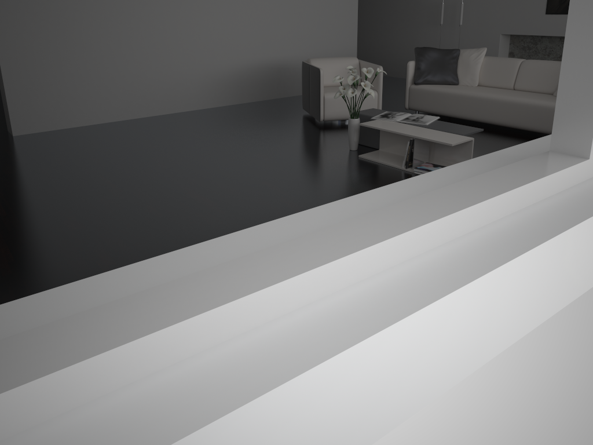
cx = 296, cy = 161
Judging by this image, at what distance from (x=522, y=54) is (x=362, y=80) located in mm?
3188

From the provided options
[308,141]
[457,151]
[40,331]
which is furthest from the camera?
[308,141]

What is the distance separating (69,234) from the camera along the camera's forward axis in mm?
3161

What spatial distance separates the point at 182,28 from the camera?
6535 millimetres

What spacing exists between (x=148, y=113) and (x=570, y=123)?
19.0ft

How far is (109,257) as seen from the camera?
2.86 meters

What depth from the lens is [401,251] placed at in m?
0.96

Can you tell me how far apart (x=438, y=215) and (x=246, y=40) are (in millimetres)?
6456

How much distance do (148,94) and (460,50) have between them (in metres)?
3.97

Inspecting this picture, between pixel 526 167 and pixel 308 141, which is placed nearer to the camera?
pixel 526 167

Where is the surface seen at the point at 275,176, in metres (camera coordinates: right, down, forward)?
(-0.17, 0.12, 4.18)

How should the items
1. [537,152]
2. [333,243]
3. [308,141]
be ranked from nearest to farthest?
1. [333,243]
2. [537,152]
3. [308,141]

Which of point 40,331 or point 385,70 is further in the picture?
point 385,70

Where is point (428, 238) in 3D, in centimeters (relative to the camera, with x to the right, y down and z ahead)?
(26, 15, 100)

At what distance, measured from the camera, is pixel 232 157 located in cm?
473

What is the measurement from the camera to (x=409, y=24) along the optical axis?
30.3 feet

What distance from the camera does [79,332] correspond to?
2.20 ft

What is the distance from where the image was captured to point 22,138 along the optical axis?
5.54 m

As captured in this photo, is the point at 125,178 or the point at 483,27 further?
the point at 483,27

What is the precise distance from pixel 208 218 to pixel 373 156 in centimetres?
186

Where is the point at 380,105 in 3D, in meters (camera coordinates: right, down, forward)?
(0.97, -0.65, 5.94)

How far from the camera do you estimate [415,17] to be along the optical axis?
911 cm

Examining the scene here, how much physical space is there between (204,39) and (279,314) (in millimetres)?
6350
